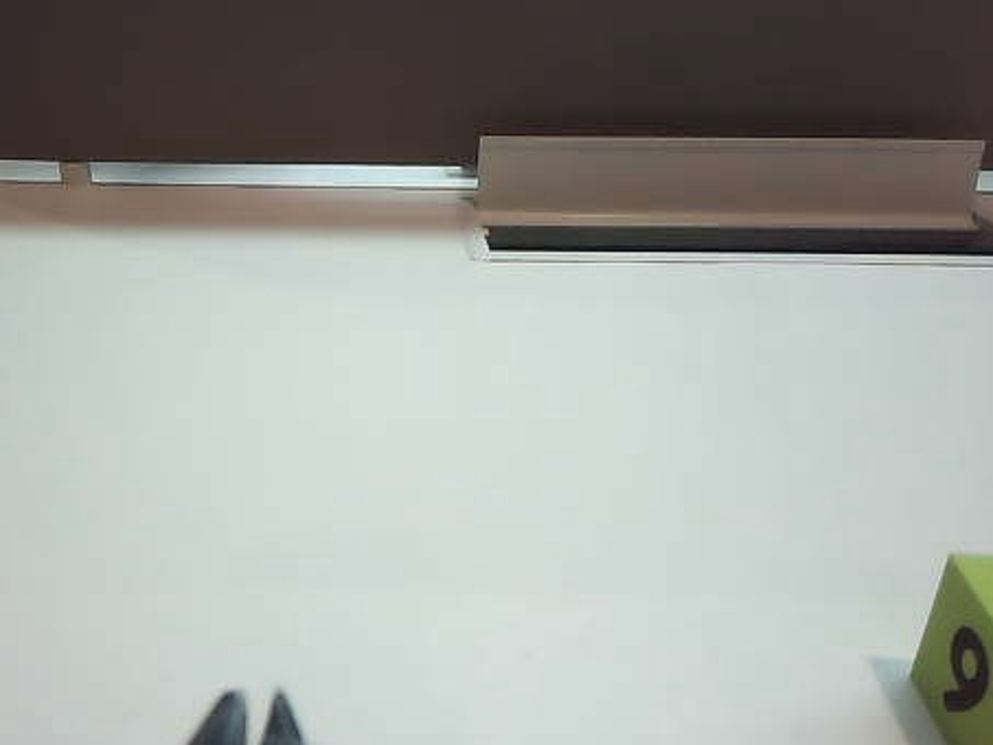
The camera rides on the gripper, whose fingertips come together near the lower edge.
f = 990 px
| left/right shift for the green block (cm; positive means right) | 18.8 |
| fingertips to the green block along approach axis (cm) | 14.3 |
